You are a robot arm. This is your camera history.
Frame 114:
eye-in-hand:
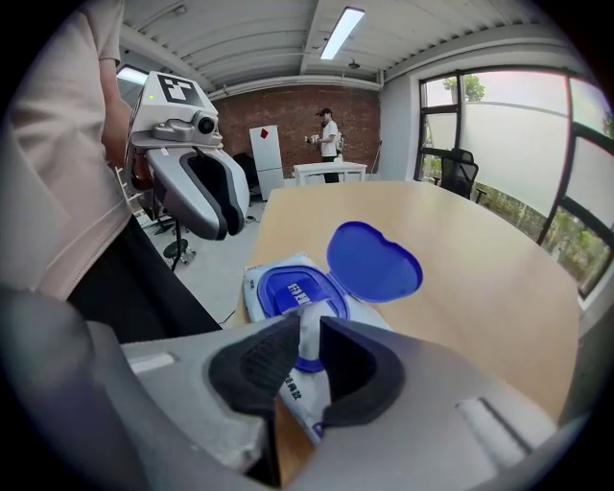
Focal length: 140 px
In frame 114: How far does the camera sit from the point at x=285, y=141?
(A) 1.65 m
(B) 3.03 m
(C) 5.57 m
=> B
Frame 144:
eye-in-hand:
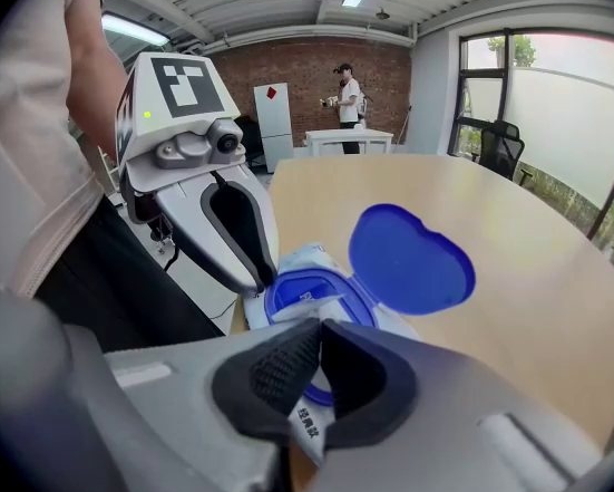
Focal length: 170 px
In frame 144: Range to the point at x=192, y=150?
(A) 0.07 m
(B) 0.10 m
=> B
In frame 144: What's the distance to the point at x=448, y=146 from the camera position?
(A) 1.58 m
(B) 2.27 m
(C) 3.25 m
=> B
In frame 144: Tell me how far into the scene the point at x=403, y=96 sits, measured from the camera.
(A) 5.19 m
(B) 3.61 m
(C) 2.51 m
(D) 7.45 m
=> C
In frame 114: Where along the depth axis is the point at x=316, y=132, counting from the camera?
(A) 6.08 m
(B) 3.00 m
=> B
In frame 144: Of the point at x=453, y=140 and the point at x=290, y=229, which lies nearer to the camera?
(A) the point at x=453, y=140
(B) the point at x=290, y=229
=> B
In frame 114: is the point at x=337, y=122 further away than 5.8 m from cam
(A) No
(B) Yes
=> A
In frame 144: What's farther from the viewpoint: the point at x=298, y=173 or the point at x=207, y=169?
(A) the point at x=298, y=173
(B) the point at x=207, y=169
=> A
